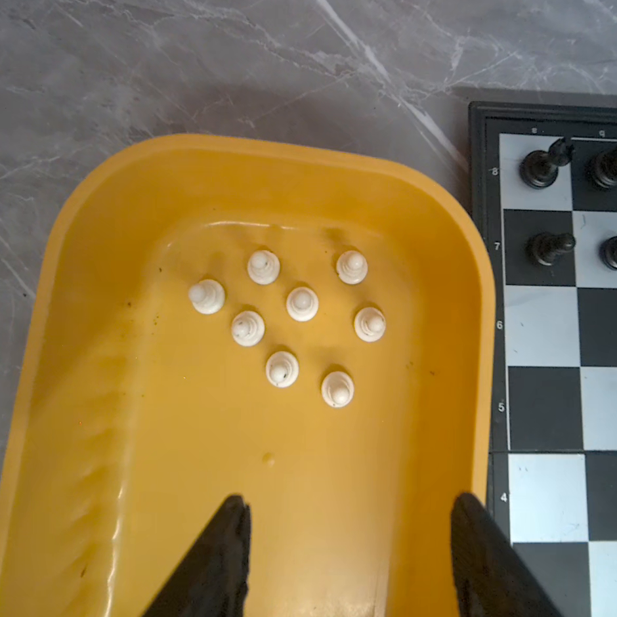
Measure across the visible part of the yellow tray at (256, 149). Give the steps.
True span ≈ 16.3 cm
Edge pixels: (17, 392), (486, 455)
Apparent span = √((486 - 17)² + (455 - 392)²) = 473 px
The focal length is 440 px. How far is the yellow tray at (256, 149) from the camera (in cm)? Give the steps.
Depth = focal length · true span / apparent span = 440 · 16.3 / 473 = 15.2 cm
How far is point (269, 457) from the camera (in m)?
0.211
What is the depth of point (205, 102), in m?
0.235
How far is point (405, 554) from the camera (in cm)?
20.6
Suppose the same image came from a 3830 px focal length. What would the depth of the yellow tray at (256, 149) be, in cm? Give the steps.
Depth = focal length · true span / apparent span = 3830 · 16.3 / 473 = 132.0 cm
